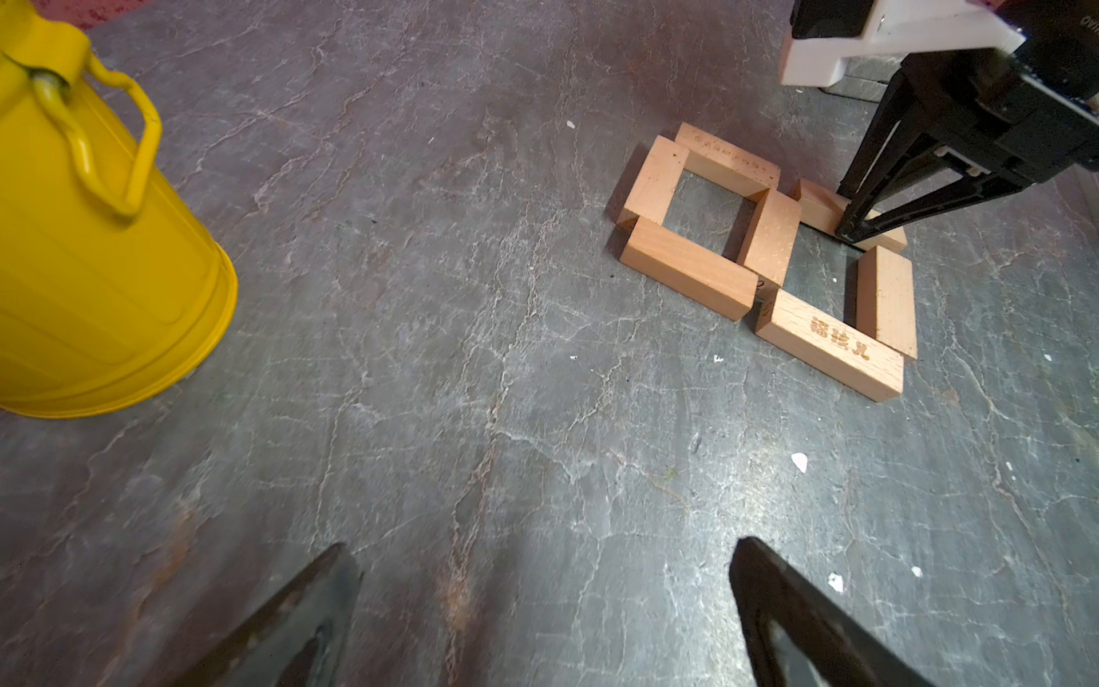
Q: Determine the physical width of the block at (803, 330). Roughly is fine.
A: 3 centimetres
